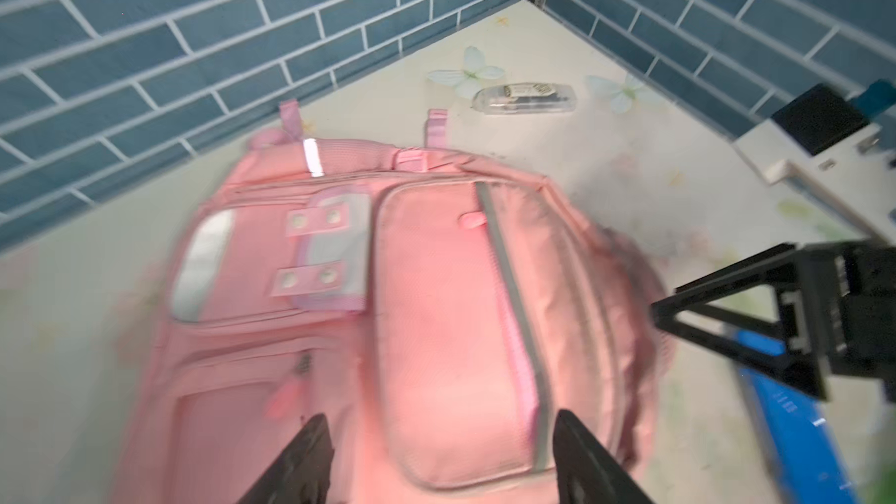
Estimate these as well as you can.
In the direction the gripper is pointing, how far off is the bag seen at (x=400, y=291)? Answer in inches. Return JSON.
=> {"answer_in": 6.2}
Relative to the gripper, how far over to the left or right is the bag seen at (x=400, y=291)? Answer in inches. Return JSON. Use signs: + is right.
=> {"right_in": -1.1}
